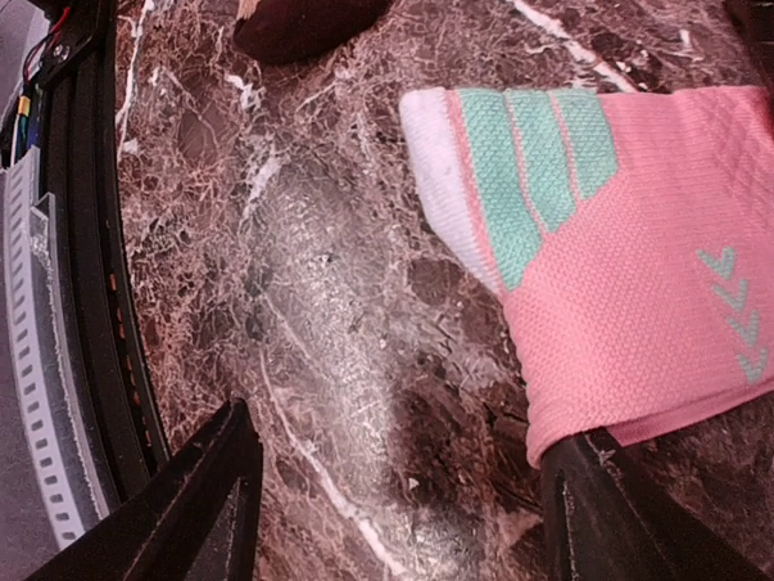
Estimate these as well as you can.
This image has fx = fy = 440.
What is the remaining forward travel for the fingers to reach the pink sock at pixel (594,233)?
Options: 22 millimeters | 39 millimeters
39 millimeters

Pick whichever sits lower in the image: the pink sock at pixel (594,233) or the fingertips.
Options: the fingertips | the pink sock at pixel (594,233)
the fingertips

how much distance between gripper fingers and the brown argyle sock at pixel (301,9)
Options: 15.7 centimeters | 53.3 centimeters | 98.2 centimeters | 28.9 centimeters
15.7 centimeters

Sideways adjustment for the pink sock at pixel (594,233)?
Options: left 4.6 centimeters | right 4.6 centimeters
right 4.6 centimeters

